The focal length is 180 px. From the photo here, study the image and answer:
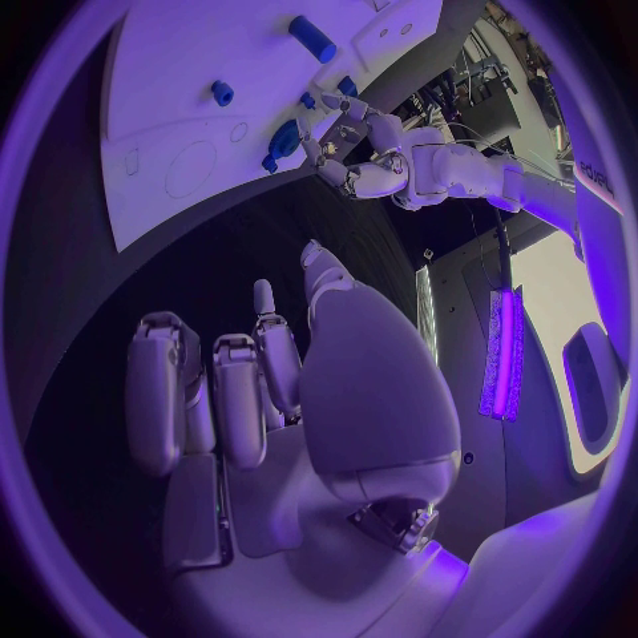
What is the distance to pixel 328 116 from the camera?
25.9 centimetres

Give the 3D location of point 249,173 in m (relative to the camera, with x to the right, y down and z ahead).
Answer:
(-0.103, -0.183, 0.239)

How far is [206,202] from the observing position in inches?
9.38

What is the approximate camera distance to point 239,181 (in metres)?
0.238

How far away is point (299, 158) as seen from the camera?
345mm

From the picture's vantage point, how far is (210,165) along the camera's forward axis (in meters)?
0.160

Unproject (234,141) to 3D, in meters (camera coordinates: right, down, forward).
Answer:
(-0.092, -0.163, 0.157)

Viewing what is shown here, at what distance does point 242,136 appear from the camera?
160 mm

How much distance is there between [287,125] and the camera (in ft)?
0.645

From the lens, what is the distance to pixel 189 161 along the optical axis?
0.129 meters

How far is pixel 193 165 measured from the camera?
5.40 inches

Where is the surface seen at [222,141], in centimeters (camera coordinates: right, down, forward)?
(-9.9, -15.3, 14.4)
